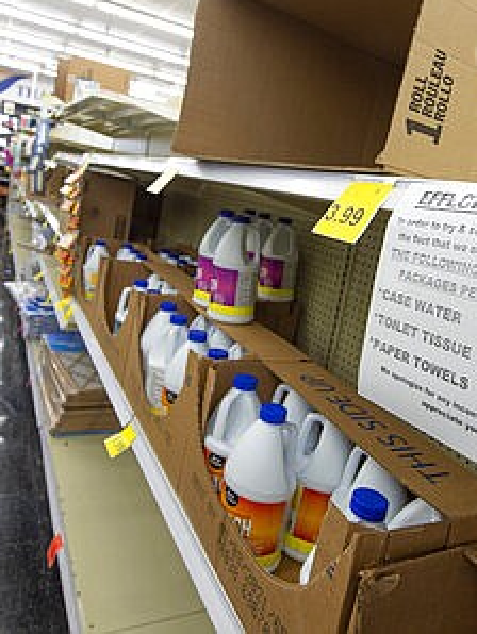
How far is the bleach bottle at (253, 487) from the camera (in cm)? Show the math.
Endpoints: (282, 406), (252, 554)
Actual span ~ 23.5 cm
Apparent span = sqrt((282 - 252)**2 + (554 - 406)**2) = 151 px
Focal length ~ 530 px
Distance = focal length * actual span / apparent span = 530 * 23.5 / 151 = 82.5 cm
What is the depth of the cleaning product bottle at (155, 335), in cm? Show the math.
Endpoints: (173, 302), (142, 364)
Actual span ~ 17.2 cm
Apparent span = sqrt((173 - 142)**2 + (364 - 302)**2) = 69 px
Distance = focal length * actual span / apparent span = 530 * 17.2 / 69 = 132.1 cm
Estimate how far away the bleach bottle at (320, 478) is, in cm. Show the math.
Endpoints: (326, 418), (301, 561)
Actual span ~ 23.5 cm
Apparent span = sqrt((326 - 301)**2 + (561 - 418)**2) = 145 px
Distance = focal length * actual span / apparent span = 530 * 23.5 / 145 = 85.9 cm
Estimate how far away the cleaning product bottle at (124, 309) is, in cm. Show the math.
Endpoints: (146, 278), (112, 329)
Actual span ~ 17.8 cm
Apparent span = sqrt((146 - 112)**2 + (329 - 278)**2) = 61 px
Distance = focal length * actual span / apparent span = 530 * 17.8 / 61 = 154.7 cm
